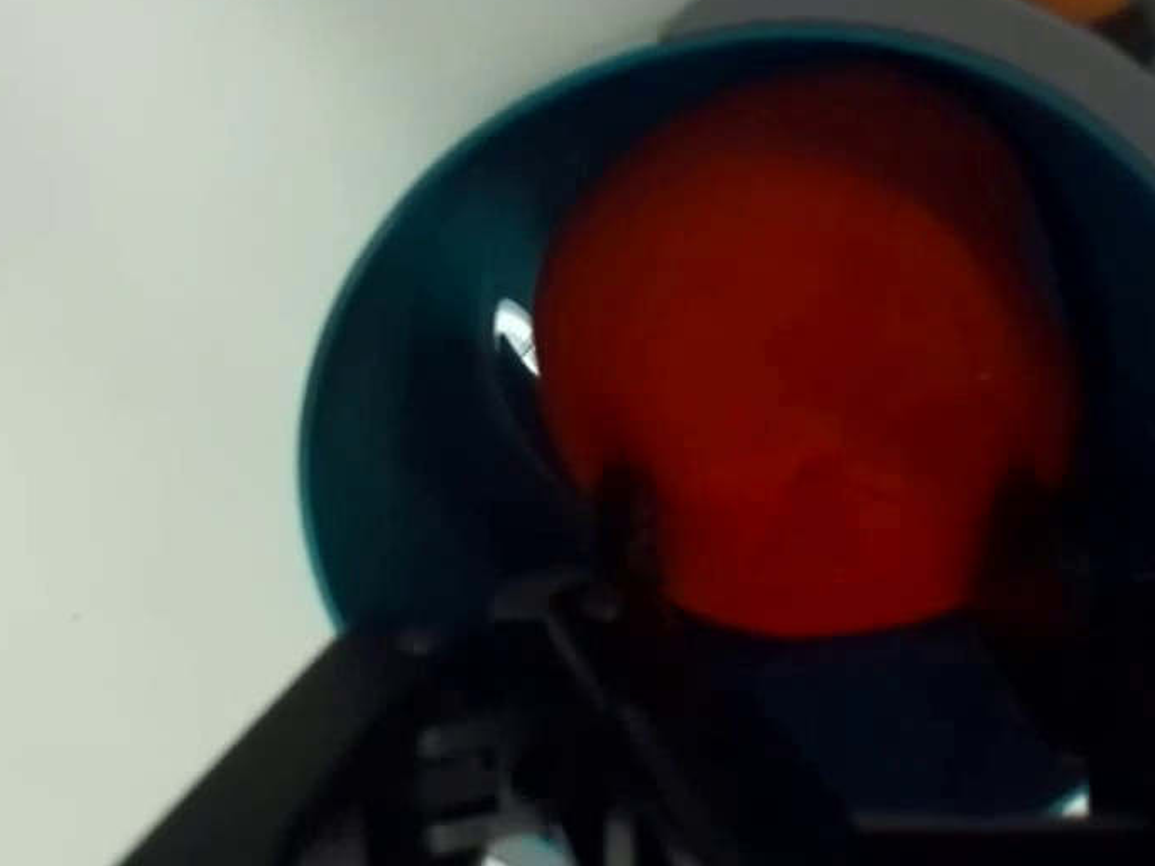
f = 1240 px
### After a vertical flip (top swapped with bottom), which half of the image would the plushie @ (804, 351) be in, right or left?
right

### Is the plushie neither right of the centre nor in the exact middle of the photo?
no

